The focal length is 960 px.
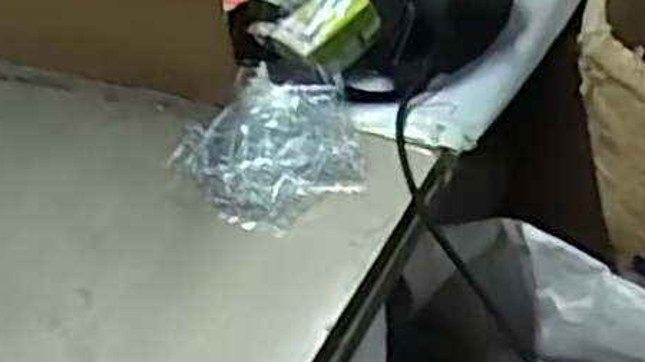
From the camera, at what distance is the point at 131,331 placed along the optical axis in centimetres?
54.8

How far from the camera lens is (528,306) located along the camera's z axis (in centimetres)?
79.7

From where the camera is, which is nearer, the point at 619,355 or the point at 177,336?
the point at 177,336

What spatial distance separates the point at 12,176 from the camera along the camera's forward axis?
671mm

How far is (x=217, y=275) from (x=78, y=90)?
0.269m

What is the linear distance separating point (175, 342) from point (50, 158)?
21.2 cm

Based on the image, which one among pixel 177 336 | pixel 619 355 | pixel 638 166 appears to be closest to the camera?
pixel 177 336

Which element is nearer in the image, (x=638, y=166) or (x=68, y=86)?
(x=68, y=86)

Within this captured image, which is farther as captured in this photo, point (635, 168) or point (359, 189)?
point (635, 168)

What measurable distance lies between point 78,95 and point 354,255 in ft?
0.985

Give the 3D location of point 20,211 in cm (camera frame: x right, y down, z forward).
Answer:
(-20.4, 2.0, 64.1)

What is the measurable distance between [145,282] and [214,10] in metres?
0.221

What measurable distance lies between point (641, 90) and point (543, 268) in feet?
0.701

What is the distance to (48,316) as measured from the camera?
56.9 cm

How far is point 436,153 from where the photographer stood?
27.29 inches

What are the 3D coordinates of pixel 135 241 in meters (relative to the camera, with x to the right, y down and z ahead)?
(-0.121, 0.039, 0.615)

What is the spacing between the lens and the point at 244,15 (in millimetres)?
795

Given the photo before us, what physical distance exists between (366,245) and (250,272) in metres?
0.078

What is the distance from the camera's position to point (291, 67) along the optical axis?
2.504ft

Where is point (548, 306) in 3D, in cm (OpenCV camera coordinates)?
(17.6, 9.8, 76.5)

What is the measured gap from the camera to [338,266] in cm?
60.5

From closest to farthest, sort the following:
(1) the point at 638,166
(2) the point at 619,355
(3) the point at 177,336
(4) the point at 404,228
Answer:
(3) the point at 177,336, (4) the point at 404,228, (2) the point at 619,355, (1) the point at 638,166

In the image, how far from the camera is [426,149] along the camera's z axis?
2.290 ft
